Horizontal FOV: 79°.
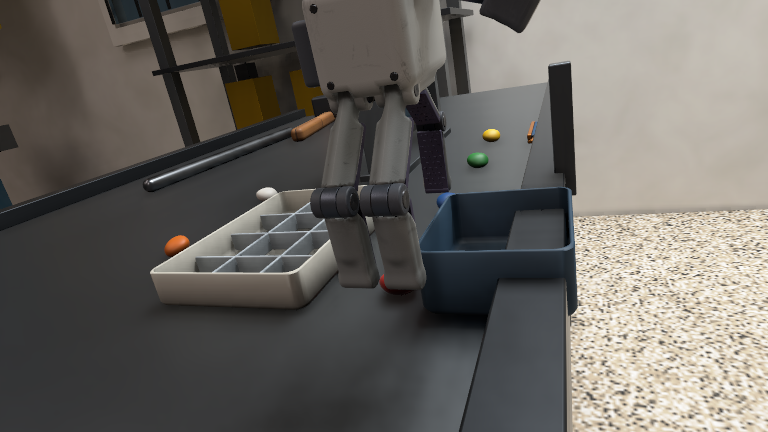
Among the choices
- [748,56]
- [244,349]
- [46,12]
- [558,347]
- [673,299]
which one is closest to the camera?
[558,347]

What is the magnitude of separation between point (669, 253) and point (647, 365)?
785 mm

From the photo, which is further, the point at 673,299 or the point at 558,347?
the point at 673,299

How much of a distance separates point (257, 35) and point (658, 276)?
2.096 m

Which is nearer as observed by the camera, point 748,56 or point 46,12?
point 748,56

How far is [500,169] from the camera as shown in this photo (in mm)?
626

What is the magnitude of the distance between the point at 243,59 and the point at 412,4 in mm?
2424

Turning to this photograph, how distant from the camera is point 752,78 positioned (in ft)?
6.719

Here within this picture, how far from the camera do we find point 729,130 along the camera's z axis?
2147mm

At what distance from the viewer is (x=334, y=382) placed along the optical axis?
0.270 m

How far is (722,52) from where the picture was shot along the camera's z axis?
80.70 inches

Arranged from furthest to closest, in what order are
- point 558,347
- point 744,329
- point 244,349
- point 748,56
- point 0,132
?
point 0,132 → point 748,56 → point 744,329 → point 244,349 → point 558,347

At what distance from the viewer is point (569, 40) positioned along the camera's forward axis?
2230mm

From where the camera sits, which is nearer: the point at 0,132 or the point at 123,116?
the point at 0,132

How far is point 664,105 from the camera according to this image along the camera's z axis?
2197mm

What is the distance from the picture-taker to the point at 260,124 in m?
1.515

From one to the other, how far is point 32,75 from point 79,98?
449 mm

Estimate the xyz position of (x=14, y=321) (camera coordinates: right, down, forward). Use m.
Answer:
(-0.343, 0.098, 0.434)

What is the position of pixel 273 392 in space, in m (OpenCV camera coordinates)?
(-0.064, 0.102, 0.271)

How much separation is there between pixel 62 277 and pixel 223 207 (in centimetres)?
22.5

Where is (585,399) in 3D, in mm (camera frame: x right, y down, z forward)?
(566, 515, 1311)

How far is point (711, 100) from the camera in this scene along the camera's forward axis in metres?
2.128

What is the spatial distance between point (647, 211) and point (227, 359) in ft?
8.342
